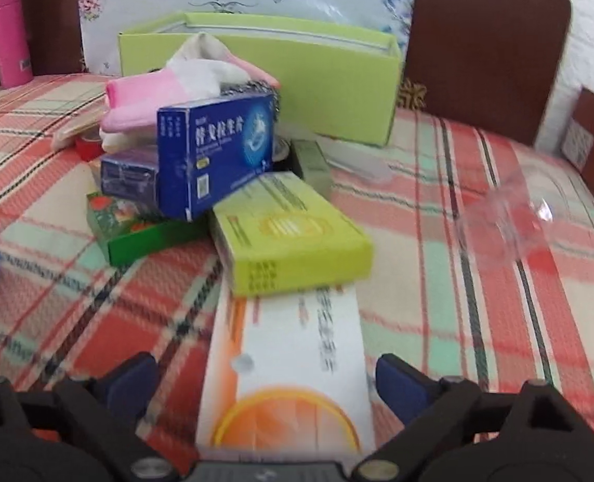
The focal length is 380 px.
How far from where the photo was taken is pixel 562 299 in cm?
23.4

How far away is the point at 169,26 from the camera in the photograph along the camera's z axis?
409 mm

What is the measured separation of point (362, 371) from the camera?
13.5 cm

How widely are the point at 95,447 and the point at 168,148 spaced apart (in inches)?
5.81

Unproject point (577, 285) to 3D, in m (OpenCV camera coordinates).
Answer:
(0.224, 0.031, 0.247)

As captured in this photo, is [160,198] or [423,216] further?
[423,216]

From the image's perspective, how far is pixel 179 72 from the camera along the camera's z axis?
258mm

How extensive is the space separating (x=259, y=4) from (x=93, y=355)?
0.454m

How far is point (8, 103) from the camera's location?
40.9 cm

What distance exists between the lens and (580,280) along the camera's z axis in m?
0.252

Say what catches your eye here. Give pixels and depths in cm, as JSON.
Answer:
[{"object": "green open box", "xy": [264, 52], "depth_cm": 31.6}, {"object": "white-and-orange carton", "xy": [285, 374], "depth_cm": 13.0}]

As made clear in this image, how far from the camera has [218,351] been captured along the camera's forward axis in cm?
13.5

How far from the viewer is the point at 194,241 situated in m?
0.231

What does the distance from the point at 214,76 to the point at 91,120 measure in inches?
4.65

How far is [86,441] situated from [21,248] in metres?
0.204

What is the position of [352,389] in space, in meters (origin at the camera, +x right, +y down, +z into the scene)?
(0.020, 0.052, 0.129)

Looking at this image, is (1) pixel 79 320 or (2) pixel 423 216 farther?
(2) pixel 423 216

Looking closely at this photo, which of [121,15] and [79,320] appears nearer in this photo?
[79,320]
